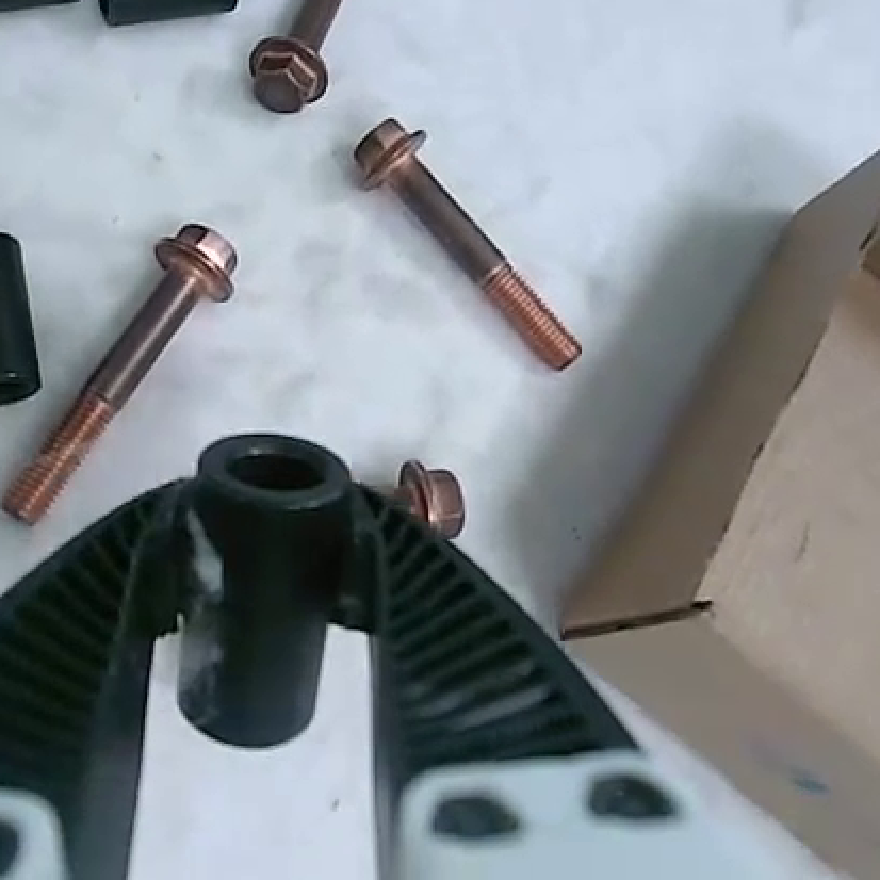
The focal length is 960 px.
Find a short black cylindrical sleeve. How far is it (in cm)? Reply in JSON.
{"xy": [265, 627], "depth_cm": 11.9}
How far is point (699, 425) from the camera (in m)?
0.218
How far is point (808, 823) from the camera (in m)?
0.193
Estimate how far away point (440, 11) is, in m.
0.267
